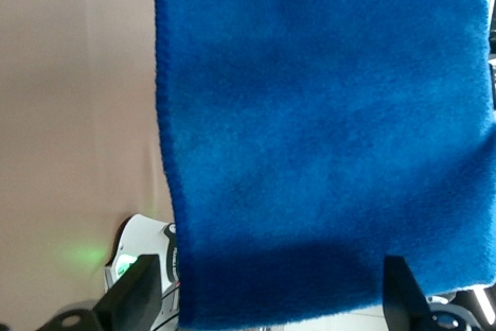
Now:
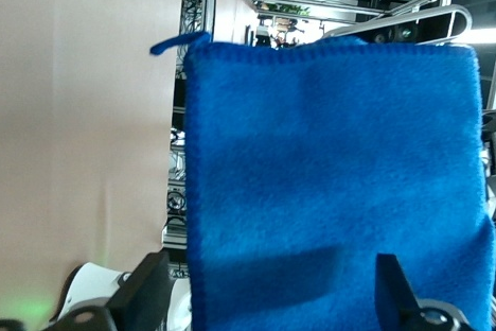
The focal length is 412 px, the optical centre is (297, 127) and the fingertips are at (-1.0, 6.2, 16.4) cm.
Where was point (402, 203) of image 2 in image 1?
[391, 107]
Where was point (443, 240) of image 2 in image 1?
[442, 149]
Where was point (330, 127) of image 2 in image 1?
[309, 28]
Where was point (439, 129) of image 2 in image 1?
[435, 28]
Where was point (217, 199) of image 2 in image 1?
[185, 102]
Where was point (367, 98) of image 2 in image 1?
out of view
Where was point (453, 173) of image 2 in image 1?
[450, 75]
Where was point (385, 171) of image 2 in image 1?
[369, 71]
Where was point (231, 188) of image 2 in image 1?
[199, 90]
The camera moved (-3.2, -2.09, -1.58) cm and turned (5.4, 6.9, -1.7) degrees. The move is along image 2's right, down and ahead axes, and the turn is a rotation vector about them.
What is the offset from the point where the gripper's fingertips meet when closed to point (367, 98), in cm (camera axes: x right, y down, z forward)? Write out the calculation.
In image 1: out of view, so can't triangulate
Depth by eye ≈ 16.7 cm
Right of the camera = (x − centre x) × depth ÷ focal length = (367 − 297) × 16.7 ÷ 412 = 2.8 cm
Down from the camera = (y − centre y) × depth ÷ focal length = (98 − 127) × 16.7 ÷ 412 = -1.2 cm
Offset = (right, down, depth) − fingertips = (2.8, -1.2, 16.7) − (-1.0, 6.2, 16.4) = (3.8, -7.4, 0.3) cm
Between the fingers? no
